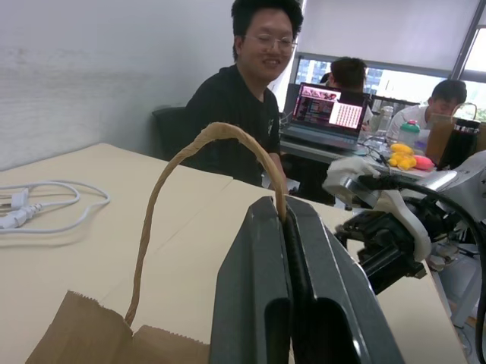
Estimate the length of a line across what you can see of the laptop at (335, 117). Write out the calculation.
Actual size ≈ 31.4 cm
Opposite edges: (294, 108), (361, 123)
Apparent size = √((361 - 294)² + (123 - 108)²) = 69 px
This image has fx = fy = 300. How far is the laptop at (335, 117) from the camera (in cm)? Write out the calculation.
Depth = focal length × actual size / apparent size = 300 × 31.4 / 69 = 136.5 cm
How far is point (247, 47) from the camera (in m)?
0.883
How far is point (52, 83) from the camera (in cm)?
69.6
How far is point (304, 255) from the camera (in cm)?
6.5
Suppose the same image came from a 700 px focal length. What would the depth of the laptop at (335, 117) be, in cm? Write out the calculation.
Depth = focal length × actual size / apparent size = 700 × 31.4 / 69 = 318.6 cm
